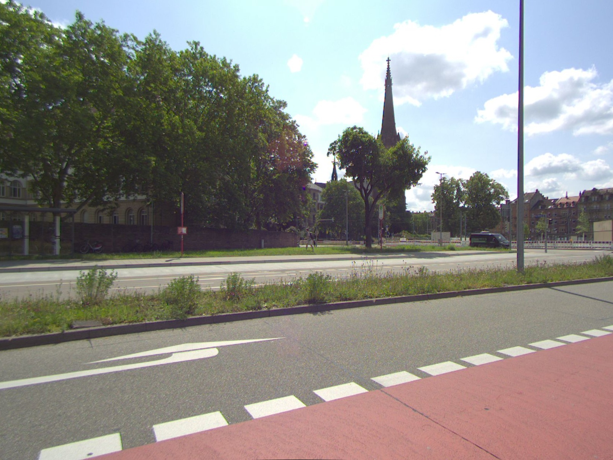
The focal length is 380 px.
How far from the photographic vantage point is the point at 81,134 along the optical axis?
23502 millimetres

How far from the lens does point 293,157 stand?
4621cm

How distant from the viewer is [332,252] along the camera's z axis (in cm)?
2581

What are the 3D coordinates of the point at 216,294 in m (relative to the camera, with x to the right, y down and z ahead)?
(-1.79, 1.23, 7.45)

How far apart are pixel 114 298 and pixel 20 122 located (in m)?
19.6

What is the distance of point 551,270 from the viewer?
1222 centimetres

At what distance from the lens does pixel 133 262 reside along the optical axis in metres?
17.7

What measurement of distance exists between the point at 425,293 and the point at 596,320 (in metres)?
3.10

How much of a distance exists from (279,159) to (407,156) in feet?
60.5

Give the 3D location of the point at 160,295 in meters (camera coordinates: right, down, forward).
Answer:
(-2.75, 1.19, 7.05)

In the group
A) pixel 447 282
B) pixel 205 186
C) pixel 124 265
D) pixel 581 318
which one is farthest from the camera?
pixel 205 186

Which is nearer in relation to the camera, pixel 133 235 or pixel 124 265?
pixel 124 265

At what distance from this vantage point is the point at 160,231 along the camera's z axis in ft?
114

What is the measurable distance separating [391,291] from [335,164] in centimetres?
2750

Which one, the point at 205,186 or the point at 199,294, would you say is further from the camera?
the point at 205,186

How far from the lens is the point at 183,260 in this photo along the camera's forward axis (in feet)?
62.1

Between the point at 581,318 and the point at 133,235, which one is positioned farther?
the point at 133,235

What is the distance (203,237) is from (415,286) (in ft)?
109

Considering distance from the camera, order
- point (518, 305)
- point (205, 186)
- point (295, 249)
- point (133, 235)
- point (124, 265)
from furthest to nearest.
point (205, 186) → point (133, 235) → point (295, 249) → point (124, 265) → point (518, 305)

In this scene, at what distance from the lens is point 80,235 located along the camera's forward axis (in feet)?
94.5

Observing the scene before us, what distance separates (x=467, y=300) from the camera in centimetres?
819

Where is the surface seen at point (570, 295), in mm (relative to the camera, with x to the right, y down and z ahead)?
(6333, 1507, 9132)

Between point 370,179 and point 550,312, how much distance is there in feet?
89.3
